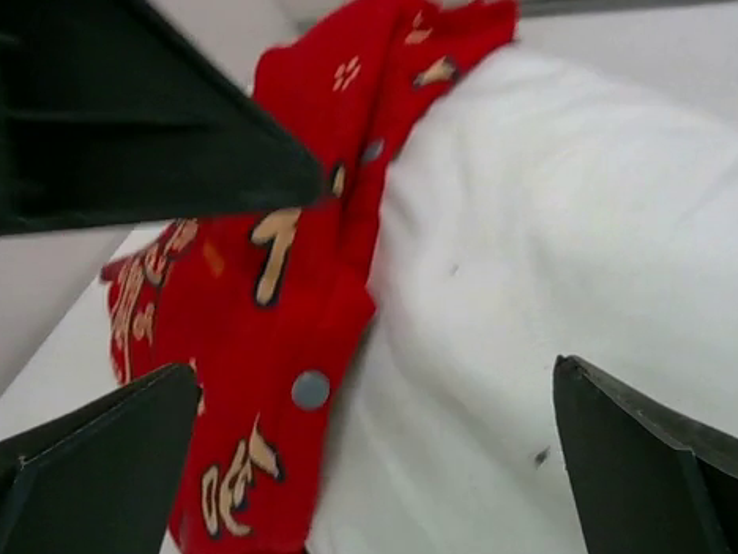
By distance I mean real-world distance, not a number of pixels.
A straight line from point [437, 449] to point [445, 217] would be 8.9 centimeters long.
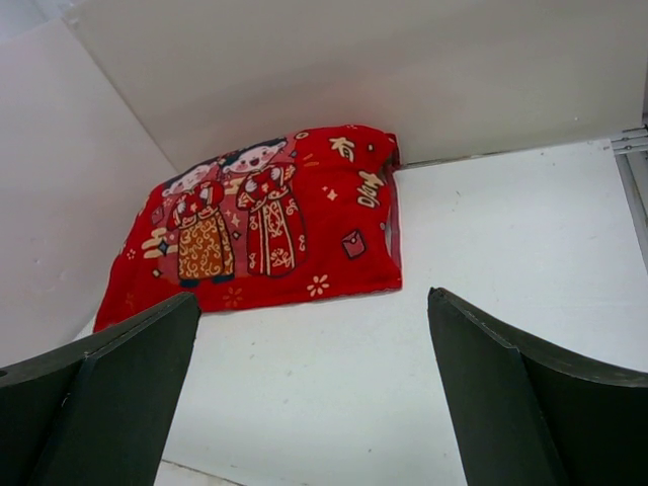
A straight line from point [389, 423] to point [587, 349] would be 25.0 centimeters long.
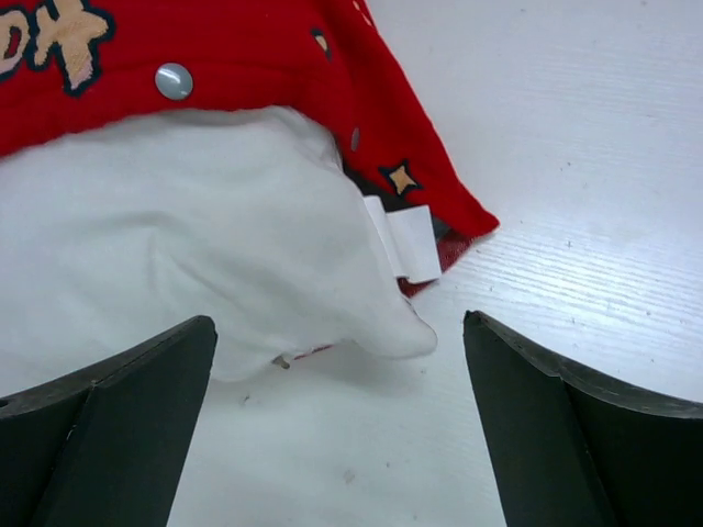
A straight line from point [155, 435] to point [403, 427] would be 20.5 centimeters long.
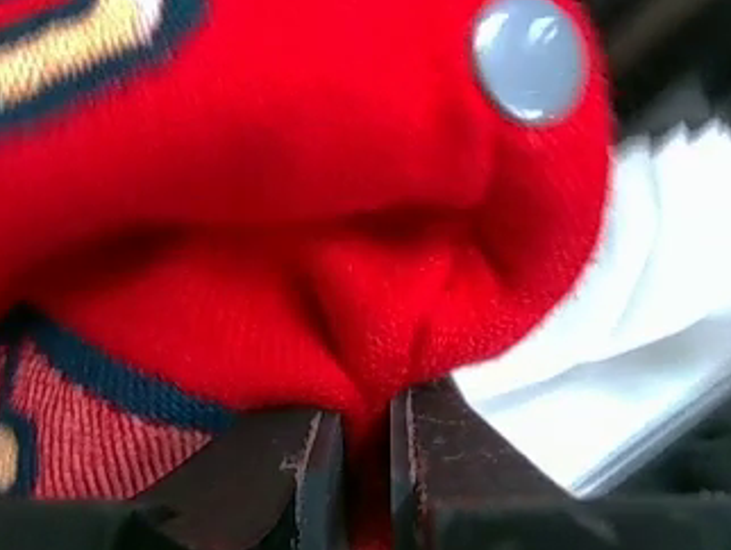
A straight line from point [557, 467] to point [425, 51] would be 41.3 centimeters long.
